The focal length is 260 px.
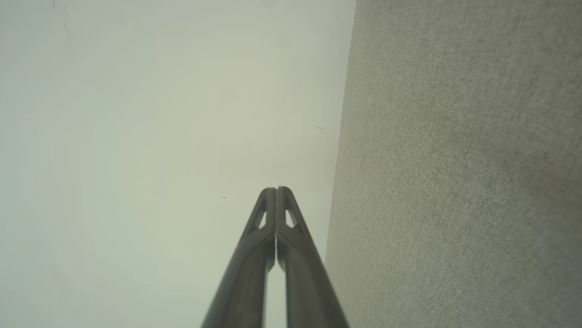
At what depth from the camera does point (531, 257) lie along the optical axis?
11.9 cm

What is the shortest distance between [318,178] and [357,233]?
1.096ft

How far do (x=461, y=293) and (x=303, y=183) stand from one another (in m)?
0.51

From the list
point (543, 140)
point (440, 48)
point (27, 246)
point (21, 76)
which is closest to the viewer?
point (543, 140)

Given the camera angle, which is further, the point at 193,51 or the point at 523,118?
the point at 193,51

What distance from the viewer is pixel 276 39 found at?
54.0 centimetres

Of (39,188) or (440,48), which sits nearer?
(440,48)

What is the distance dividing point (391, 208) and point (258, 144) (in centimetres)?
41.1

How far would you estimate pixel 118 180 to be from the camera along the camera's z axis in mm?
560

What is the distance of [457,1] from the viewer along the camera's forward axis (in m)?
0.17

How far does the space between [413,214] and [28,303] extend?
3.171ft

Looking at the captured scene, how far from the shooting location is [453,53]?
0.17 metres

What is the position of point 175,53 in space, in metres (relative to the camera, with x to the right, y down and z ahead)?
(-0.227, -0.215, 0.519)

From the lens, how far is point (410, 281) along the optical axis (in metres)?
0.21

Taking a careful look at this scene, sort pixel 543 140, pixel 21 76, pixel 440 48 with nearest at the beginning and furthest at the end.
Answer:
pixel 543 140, pixel 440 48, pixel 21 76

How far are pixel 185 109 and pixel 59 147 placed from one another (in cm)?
27.5

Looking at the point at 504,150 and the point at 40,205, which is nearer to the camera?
the point at 504,150

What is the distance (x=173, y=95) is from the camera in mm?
531

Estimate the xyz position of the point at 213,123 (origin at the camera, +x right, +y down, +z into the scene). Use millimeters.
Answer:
(-171, -89, 568)

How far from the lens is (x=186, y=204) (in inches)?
23.43

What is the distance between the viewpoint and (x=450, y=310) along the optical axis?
165 mm

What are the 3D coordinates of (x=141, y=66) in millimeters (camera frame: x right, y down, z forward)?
(-288, -187, 503)

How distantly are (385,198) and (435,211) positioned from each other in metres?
0.07
